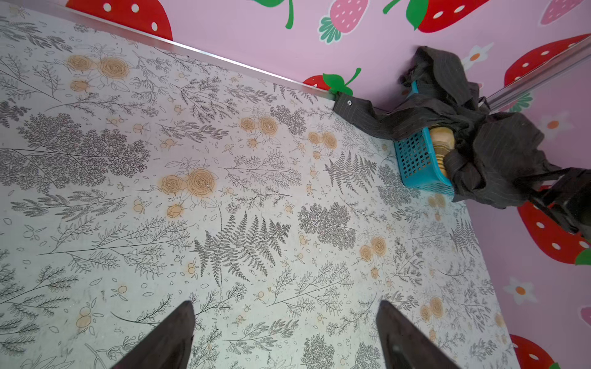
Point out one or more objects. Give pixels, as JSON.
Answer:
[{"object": "teal plastic mesh basket", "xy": [416, 160]}]

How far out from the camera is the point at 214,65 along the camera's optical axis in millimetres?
404

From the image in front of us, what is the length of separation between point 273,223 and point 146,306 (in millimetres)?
196

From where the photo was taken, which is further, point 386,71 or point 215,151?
point 386,71

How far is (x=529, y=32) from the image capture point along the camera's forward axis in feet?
1.40

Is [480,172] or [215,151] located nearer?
[215,151]

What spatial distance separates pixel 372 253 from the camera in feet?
1.35

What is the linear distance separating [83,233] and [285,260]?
0.27 metres

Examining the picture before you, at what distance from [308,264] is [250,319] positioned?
0.12 m

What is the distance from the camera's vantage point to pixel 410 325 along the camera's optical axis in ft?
0.25

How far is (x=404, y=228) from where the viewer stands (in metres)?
0.47

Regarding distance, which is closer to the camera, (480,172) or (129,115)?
(129,115)

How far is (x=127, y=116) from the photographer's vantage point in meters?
0.31

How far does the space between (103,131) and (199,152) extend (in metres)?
0.13

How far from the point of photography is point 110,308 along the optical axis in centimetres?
24.0

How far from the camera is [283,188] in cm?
37.8

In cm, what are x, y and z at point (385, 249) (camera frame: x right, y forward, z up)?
(20.3, 42.9, -11.1)

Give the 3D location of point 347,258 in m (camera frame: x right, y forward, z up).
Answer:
(0.111, 0.386, -0.115)
